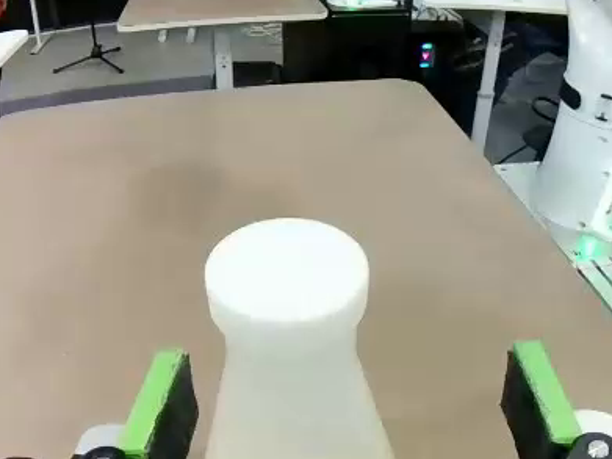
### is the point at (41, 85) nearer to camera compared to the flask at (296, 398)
No.

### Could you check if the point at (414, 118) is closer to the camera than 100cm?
Yes.

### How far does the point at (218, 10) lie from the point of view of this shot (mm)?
I'd estimate 1536mm.

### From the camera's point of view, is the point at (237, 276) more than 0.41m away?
No.

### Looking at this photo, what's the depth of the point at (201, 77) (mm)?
I'd estimate 3078mm.

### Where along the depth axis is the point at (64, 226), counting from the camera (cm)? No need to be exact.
Its depth is about 49cm.

